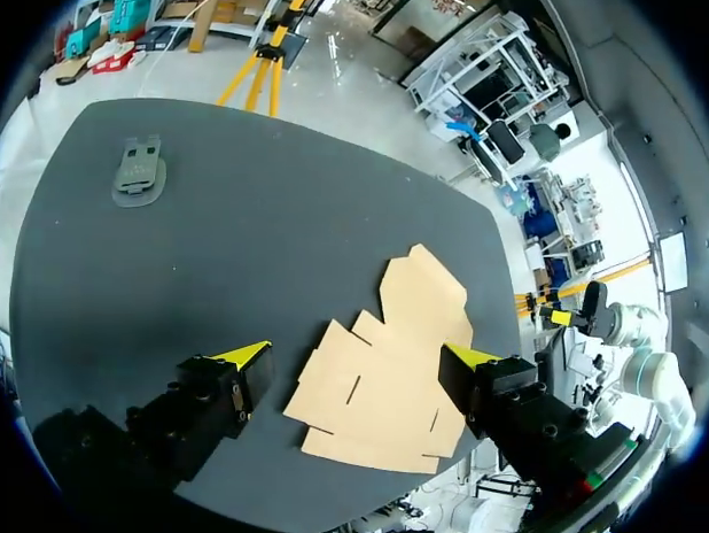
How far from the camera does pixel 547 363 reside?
92.3 cm

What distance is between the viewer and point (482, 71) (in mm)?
1779

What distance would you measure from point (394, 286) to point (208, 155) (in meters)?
0.35

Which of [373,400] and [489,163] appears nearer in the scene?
[373,400]

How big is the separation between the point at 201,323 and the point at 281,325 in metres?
0.10

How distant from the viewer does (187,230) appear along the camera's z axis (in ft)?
0.78

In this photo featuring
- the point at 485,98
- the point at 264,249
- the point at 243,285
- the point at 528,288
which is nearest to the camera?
the point at 243,285

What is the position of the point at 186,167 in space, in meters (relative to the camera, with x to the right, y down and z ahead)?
(-0.230, -0.133, 0.251)

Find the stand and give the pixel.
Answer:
[137, 175]

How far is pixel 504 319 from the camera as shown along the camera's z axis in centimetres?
59.1

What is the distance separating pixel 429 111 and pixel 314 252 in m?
3.13

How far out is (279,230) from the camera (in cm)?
30.8

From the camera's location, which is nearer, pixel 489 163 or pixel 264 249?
pixel 264 249

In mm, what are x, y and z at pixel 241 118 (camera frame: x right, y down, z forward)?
(-190, -244, 318)

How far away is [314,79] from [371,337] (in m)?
2.22

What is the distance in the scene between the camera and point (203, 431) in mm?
44

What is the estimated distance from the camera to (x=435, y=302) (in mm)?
430

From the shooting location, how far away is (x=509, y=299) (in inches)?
25.59
